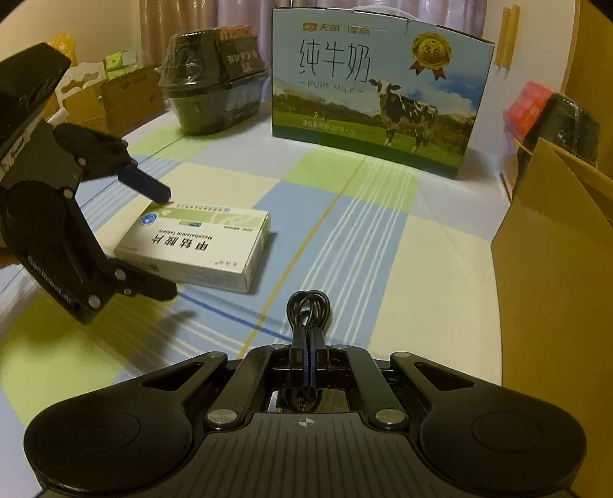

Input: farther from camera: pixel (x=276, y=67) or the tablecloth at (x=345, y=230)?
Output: pixel (x=276, y=67)
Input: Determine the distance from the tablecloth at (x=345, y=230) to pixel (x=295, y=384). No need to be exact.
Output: 19 centimeters
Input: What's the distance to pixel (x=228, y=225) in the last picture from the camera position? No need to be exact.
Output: 22 centimeters
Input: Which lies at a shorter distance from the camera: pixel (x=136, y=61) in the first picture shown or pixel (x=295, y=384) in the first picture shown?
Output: pixel (x=295, y=384) in the first picture shown
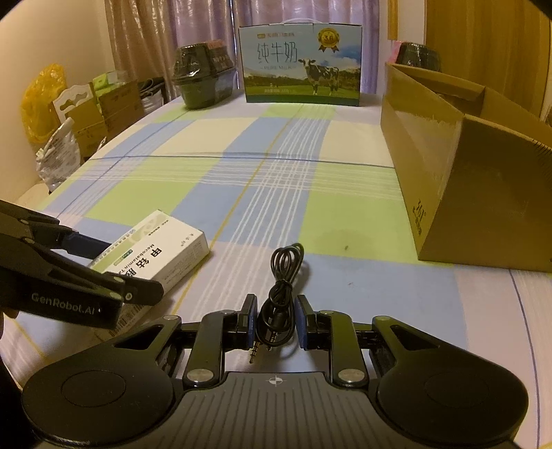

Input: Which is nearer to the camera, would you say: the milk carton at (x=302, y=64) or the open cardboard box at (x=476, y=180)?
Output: the open cardboard box
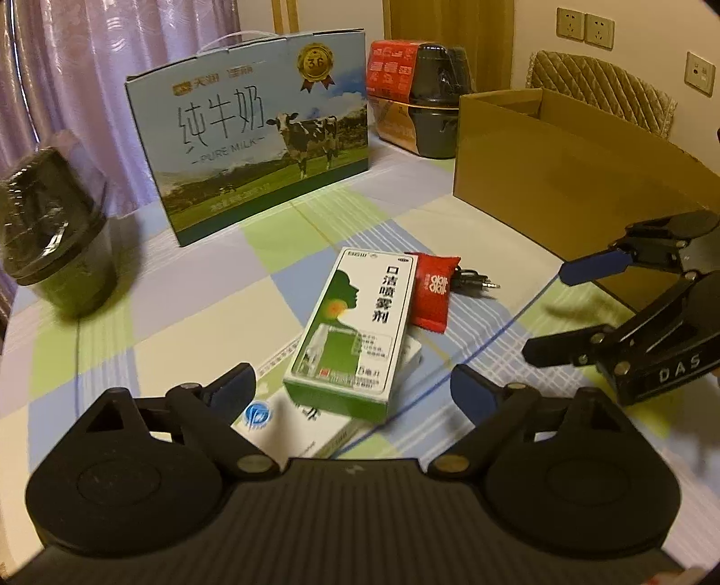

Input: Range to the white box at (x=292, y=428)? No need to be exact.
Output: 18 centimeters
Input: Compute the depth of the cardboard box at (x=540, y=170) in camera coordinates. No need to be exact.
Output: 28 centimeters
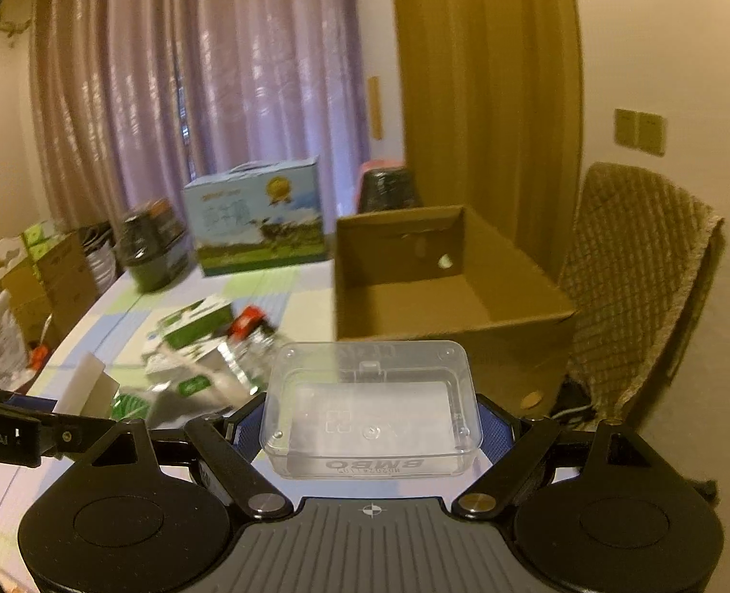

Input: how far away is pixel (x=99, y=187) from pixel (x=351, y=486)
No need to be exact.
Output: 192 centimeters
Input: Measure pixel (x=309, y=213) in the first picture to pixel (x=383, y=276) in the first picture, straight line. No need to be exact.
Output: 10 centimeters
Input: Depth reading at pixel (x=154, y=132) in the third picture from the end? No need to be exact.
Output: 50 centimeters
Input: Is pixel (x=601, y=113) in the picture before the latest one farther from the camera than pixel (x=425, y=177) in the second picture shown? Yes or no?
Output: yes
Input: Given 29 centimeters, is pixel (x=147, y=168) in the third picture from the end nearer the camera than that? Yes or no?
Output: no
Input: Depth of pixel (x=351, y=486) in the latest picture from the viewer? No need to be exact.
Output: 26 centimeters
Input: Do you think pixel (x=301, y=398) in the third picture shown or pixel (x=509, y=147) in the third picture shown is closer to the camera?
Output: pixel (x=301, y=398) in the third picture shown
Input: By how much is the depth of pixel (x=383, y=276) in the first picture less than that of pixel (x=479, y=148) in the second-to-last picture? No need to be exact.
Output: 10 centimeters
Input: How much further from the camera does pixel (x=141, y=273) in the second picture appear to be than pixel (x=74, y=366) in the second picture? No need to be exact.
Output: 13 centimeters
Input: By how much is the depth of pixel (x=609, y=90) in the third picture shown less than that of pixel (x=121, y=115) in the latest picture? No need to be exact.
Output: 75 centimeters
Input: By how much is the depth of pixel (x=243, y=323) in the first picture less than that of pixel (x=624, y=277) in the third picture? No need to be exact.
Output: 5 centimeters
